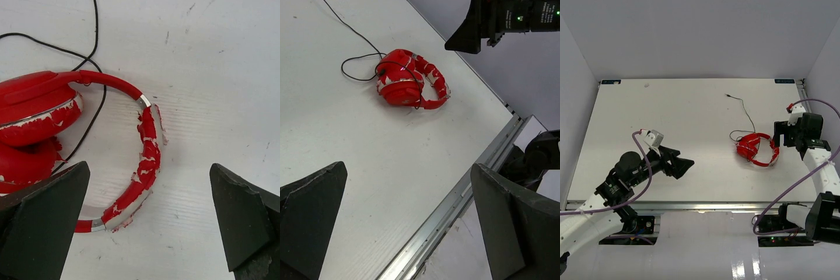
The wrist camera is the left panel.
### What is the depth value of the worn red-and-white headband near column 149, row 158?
about 234 millimetres

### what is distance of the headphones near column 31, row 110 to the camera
about 196 millimetres

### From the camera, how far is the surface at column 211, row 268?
about 260 millimetres

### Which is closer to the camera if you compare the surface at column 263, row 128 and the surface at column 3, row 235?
the surface at column 3, row 235

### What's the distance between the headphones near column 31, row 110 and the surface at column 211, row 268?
about 256 millimetres

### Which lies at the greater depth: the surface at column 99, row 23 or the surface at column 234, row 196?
the surface at column 99, row 23

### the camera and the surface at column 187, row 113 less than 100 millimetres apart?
nope

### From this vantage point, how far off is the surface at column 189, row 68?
about 258 millimetres

